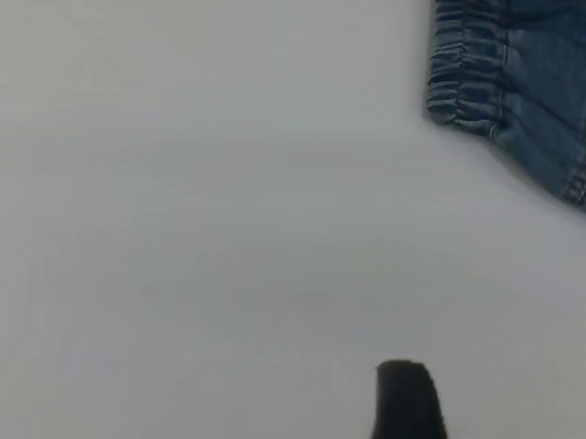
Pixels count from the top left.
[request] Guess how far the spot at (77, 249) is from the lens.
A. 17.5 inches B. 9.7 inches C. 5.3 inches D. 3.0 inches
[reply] A
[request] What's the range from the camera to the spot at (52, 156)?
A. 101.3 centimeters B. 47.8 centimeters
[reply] B
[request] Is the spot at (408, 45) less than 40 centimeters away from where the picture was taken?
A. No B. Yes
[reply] A
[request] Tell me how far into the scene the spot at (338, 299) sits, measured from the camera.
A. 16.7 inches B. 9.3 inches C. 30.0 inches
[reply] A
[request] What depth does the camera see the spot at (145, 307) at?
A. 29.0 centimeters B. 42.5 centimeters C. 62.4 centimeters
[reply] B
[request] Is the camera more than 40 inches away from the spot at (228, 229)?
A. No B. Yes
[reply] A
